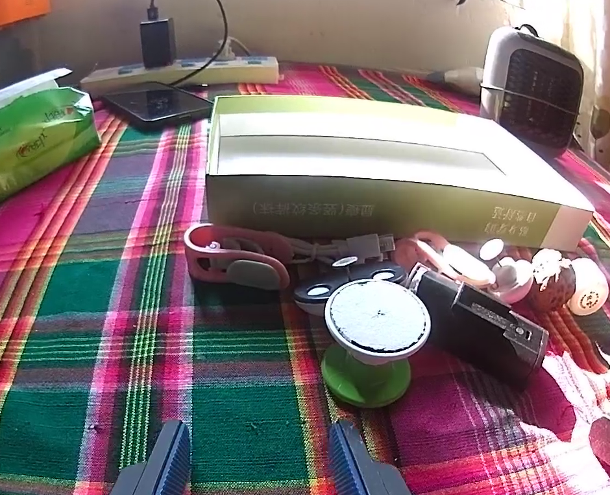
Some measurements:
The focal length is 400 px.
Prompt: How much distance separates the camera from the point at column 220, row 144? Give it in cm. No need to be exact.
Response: 30 centimetres.

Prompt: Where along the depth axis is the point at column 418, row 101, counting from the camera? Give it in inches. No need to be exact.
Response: 20 inches.

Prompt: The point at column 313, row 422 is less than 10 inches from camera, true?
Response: Yes.

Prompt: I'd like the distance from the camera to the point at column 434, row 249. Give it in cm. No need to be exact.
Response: 18 centimetres.

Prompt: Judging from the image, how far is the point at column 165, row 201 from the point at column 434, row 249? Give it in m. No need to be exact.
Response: 0.15 metres.

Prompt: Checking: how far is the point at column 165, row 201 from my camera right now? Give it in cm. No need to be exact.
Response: 23 centimetres.

